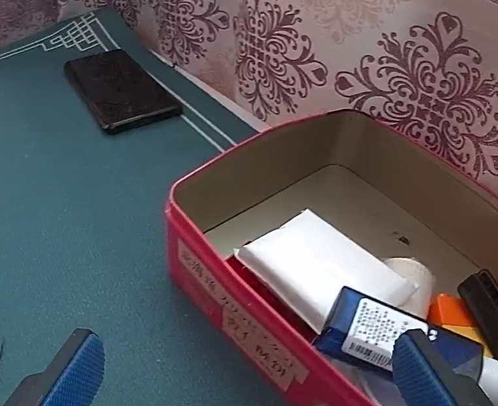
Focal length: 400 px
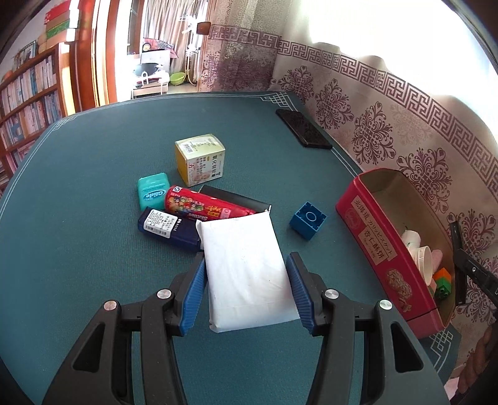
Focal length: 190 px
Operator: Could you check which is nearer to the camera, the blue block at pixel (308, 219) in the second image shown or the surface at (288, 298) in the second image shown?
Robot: The closer one is the surface at (288, 298) in the second image shown.
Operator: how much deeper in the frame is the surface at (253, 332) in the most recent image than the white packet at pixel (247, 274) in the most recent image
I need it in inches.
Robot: Roughly 1.3 inches farther from the camera.
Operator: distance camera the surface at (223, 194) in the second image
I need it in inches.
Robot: About 8.3 inches from the camera.
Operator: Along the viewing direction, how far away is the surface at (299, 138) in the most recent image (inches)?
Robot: 14.0 inches, roughly.
